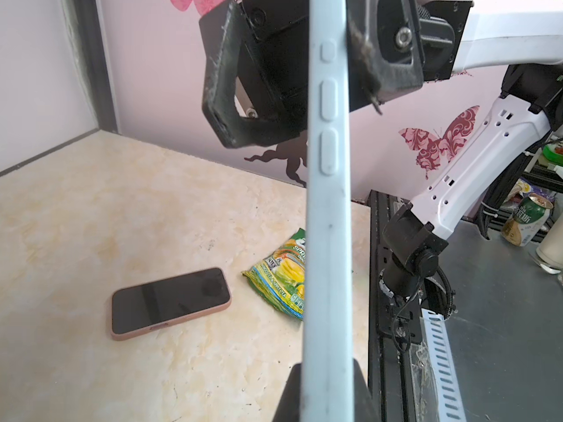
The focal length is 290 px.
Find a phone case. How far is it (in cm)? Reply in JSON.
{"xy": [327, 257], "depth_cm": 6.3}
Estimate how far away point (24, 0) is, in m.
0.57
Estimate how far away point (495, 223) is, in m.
0.78
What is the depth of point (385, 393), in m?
0.39
